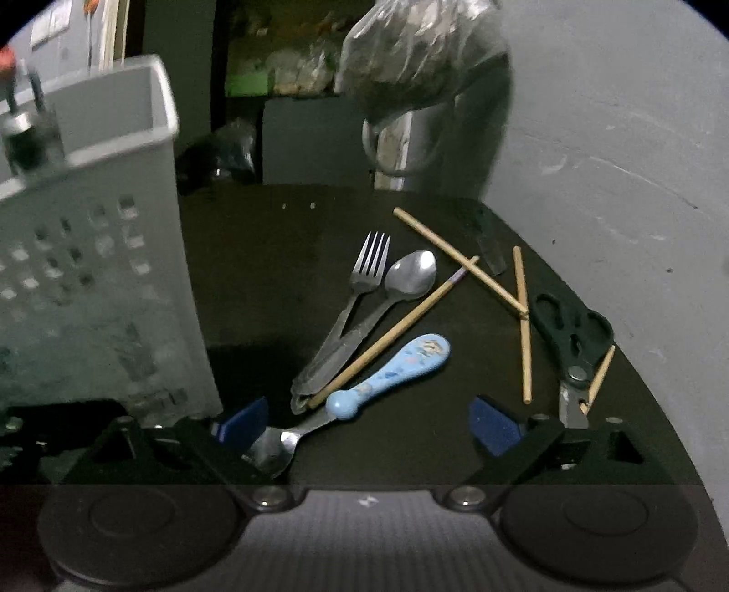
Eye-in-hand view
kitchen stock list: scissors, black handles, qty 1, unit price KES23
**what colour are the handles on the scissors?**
black

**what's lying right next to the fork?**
a plain metal spoon

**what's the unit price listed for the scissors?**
KES23

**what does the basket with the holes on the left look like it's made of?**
plastic

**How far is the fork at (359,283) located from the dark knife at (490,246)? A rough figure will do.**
7 inches

